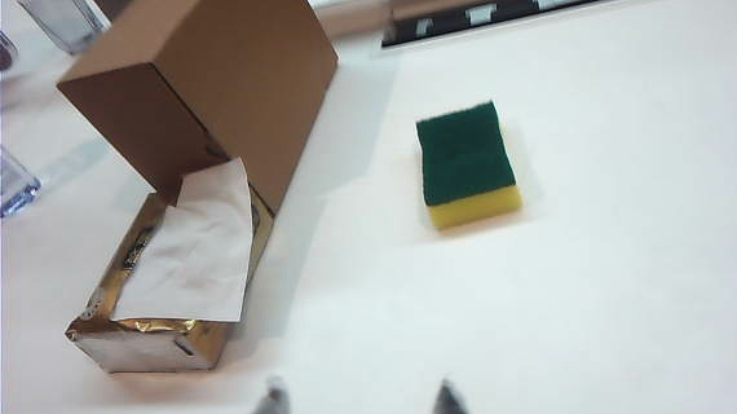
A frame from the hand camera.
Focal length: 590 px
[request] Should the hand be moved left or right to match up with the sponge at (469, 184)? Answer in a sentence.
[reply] Relative to my fingers, the sponge at (469, 184) is on my right.
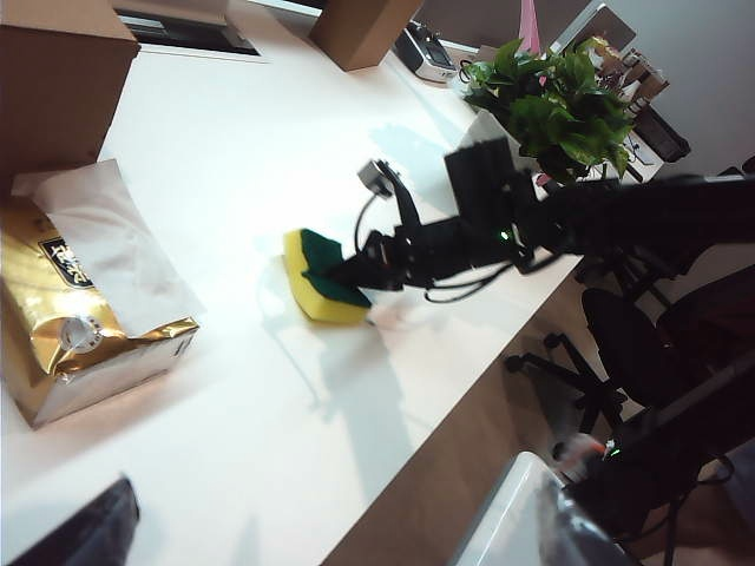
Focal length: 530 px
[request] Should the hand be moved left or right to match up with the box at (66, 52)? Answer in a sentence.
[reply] Relative to my fingers, the box at (66, 52) is on my left.
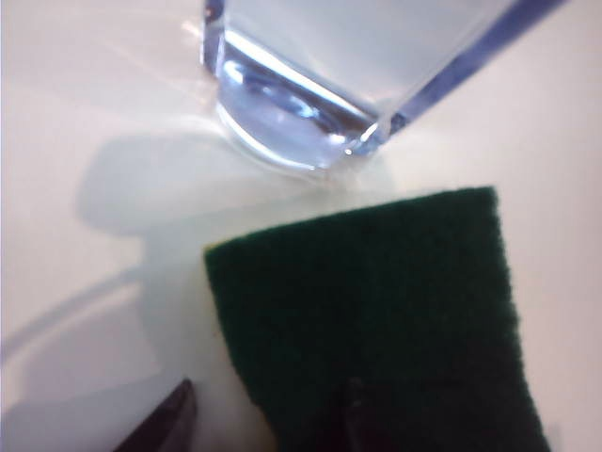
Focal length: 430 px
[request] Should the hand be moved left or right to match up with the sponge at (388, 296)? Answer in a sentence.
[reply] Relative to my fingers, the sponge at (388, 296) is on my right.
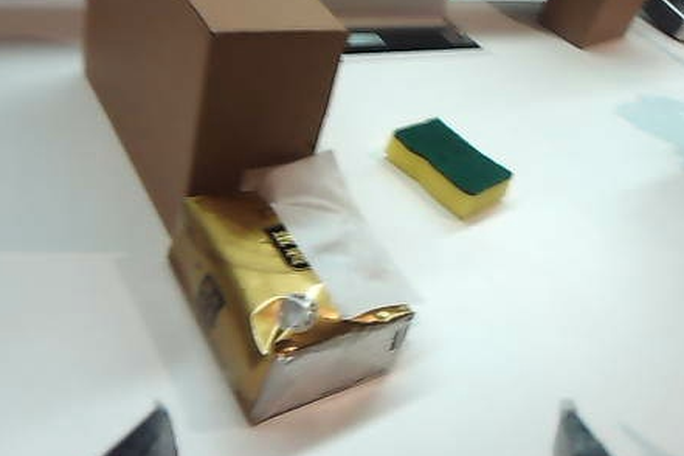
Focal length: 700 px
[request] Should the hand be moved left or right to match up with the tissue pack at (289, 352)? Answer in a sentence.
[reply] Relative to my fingers, the tissue pack at (289, 352) is on my left.
